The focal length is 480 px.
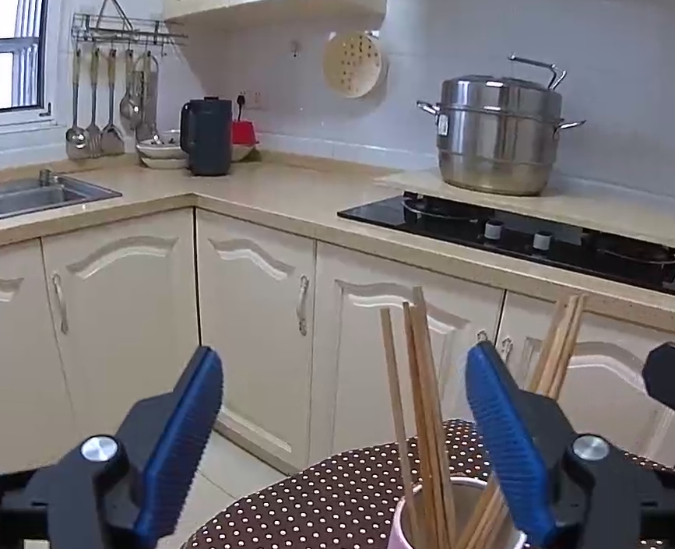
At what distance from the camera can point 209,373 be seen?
0.373 feet

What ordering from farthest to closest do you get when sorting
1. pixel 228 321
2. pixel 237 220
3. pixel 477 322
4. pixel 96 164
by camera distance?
pixel 96 164 → pixel 228 321 → pixel 237 220 → pixel 477 322

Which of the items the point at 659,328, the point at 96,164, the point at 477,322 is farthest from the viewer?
the point at 96,164

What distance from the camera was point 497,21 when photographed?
1.171 m

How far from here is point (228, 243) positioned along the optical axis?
45.74 inches

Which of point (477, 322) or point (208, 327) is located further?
point (208, 327)

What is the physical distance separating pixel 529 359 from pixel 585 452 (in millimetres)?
775

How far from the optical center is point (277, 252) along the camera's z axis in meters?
1.072

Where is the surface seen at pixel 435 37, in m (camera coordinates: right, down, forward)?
(0.295, -0.702, 1.290)

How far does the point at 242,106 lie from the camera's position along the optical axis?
1.799 meters

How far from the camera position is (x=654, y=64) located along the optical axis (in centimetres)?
95.5

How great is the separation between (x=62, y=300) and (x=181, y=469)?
104.0 cm

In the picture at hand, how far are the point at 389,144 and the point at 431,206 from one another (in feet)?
1.627

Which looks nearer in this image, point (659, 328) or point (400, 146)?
point (659, 328)

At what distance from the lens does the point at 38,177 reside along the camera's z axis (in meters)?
1.295

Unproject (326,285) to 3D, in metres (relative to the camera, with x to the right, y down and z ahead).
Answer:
(-0.023, 0.023, 1.013)

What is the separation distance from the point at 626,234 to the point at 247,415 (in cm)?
107.1

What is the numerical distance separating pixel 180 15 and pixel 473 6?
39.44 inches

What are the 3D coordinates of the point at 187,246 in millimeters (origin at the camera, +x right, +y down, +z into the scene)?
(-395, -70, 1220)

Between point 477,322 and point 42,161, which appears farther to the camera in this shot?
point 42,161

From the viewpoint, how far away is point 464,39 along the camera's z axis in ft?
4.071

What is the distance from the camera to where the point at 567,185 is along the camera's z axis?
3.886 feet

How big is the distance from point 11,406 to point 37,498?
1.086 m
